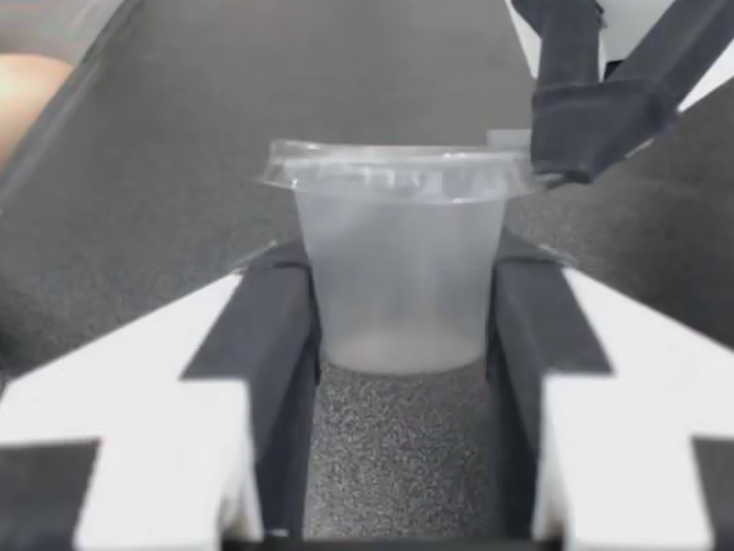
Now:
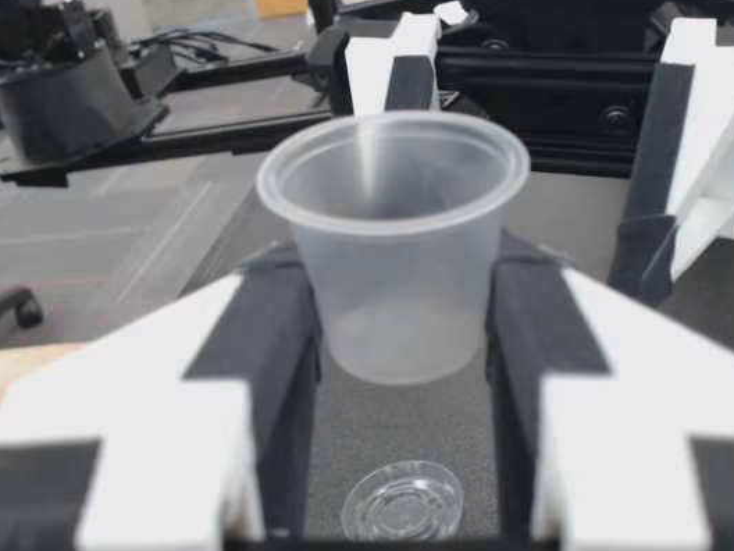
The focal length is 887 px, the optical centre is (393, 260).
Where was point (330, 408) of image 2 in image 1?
[292, 134]
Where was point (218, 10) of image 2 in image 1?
out of view
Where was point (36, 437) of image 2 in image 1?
on the gripper
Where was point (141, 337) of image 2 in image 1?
on the gripper
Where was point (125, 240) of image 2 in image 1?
out of view
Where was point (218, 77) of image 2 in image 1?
out of view
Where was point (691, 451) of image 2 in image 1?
on the gripper
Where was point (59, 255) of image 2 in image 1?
out of view
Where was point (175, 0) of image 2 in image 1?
out of view
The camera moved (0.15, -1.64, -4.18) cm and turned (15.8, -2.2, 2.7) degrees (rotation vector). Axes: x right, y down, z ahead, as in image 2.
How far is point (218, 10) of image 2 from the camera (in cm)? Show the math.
Same point in image 1: out of view, so can't triangulate
Depth by eye: about 339.8 cm
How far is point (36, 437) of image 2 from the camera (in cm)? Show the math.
Same point in image 1: it moves with the camera, so can't triangulate
Depth by eye: about 6.3 cm
